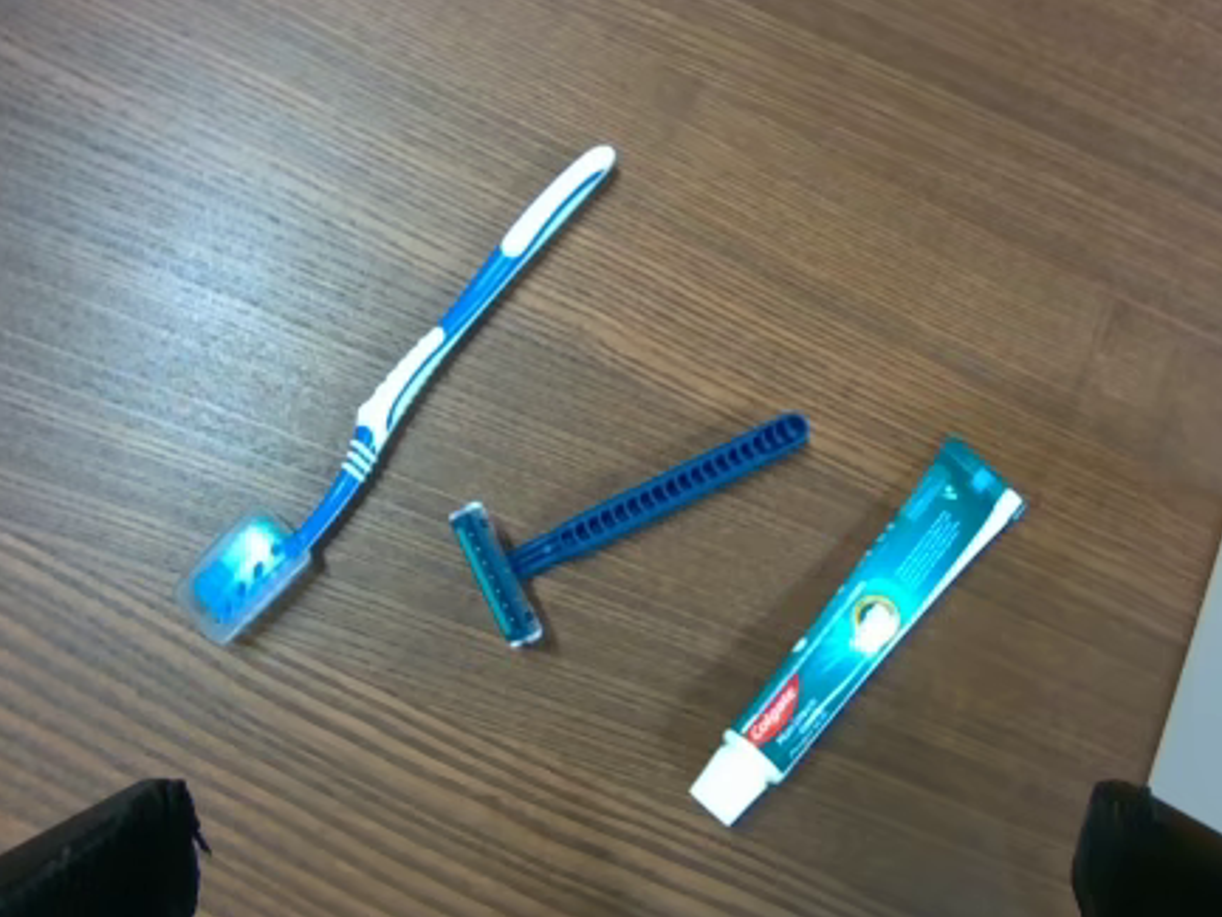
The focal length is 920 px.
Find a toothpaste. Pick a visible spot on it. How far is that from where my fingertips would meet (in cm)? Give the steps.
Where the fingertips would meet: pixel (632, 826), depth ≈ 9.5 cm
Toothpaste: pixel (963, 503), depth ≈ 29.7 cm
Ahead = object depth - fingertip depth = 29.7 - 9.5 = 20.2 cm
Right of the fingertips ≈ 10.5 cm
Down from the fingertips ≈ -3.3 cm
Distance = √(ahead² + right² + down²) = √(20.2² + 10.5² + (-3.3)²) = 23.0 cm
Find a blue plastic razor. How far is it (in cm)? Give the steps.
Location: (769, 441)
Opposite edges: (478, 584), (807, 430)
Size in the image = √((807 - 478)² + (584 - 430)²) = 363 px
Physical size ≈ 11.2 cm
Depth = focal length · physical size / size in the image = 920 · 11.2 / 363 = 28.4 cm
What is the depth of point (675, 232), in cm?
29.8
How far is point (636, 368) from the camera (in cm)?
29.3
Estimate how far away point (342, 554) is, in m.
0.28
